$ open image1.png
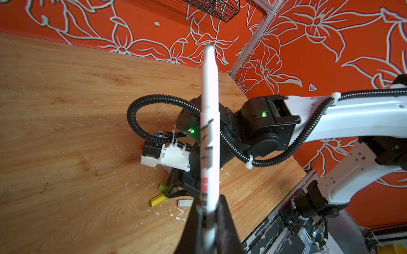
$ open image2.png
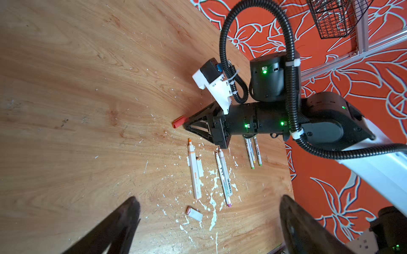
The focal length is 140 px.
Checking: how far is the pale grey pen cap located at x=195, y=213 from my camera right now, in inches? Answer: 11
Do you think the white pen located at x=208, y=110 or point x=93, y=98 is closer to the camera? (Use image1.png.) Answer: white pen located at x=208, y=110
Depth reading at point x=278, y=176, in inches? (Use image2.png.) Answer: 24
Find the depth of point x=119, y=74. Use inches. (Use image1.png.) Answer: 20
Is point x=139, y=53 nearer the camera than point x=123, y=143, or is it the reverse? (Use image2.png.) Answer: point x=123, y=143
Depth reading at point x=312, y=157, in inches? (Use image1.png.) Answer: 29
